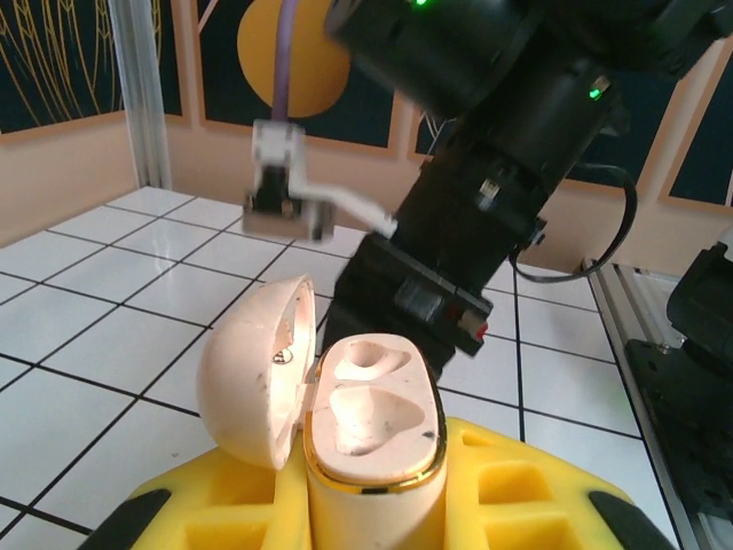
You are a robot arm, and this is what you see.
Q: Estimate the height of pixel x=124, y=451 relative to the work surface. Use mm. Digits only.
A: 0
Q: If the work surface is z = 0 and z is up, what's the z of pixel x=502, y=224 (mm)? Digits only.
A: 207
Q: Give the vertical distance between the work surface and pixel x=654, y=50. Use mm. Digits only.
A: 279
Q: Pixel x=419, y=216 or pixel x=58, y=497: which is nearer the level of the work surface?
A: pixel x=58, y=497
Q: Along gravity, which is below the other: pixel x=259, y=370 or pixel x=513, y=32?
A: pixel x=259, y=370
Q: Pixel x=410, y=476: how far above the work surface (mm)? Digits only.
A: 224
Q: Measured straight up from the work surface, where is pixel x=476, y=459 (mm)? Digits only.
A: 219
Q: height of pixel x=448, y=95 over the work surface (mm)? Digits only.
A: 255
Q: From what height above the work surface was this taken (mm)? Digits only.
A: 278
